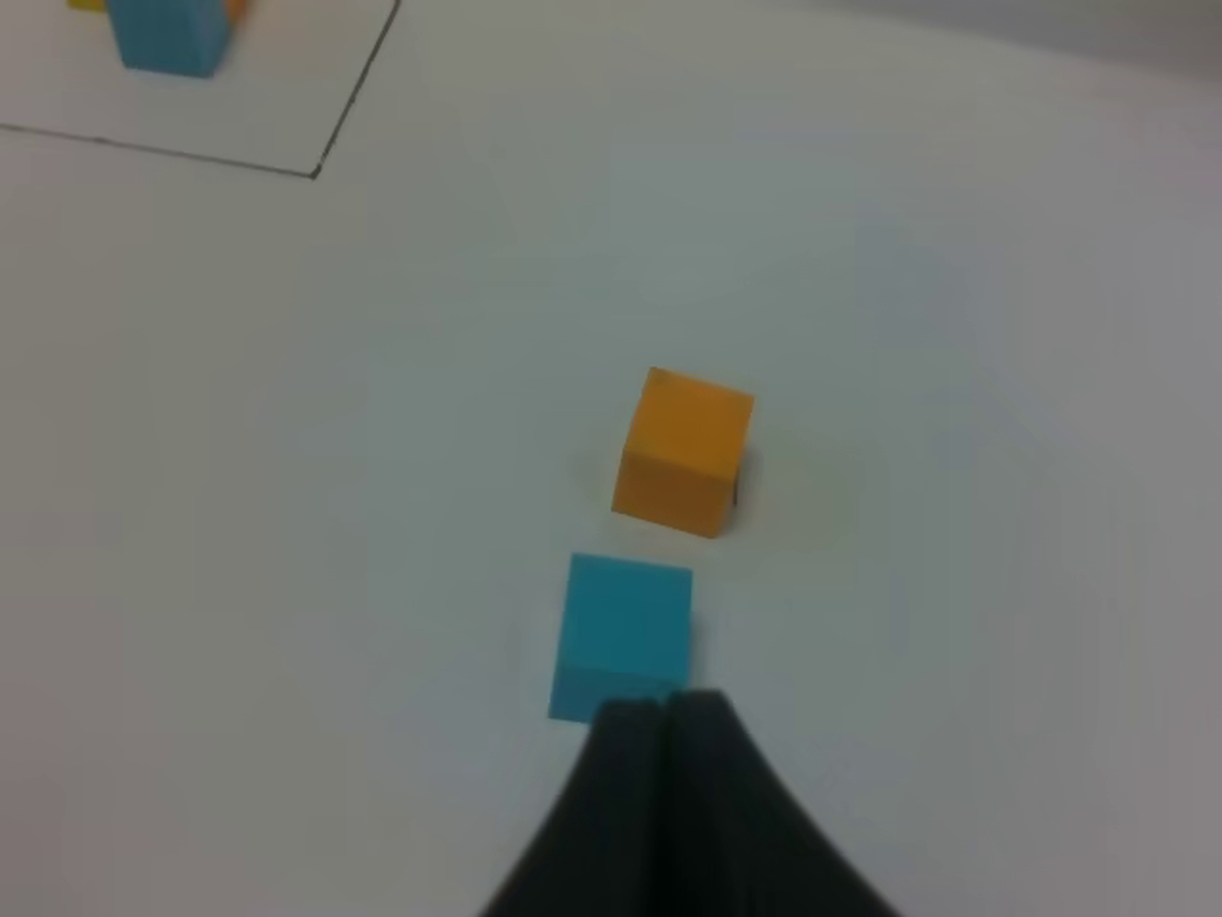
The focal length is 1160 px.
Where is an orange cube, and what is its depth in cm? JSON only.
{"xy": [684, 447], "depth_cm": 40.2}
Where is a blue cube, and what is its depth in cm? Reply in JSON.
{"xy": [625, 635], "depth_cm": 35.6}
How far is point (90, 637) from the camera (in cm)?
37.3
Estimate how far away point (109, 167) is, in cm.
50.3
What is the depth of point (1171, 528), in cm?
45.7
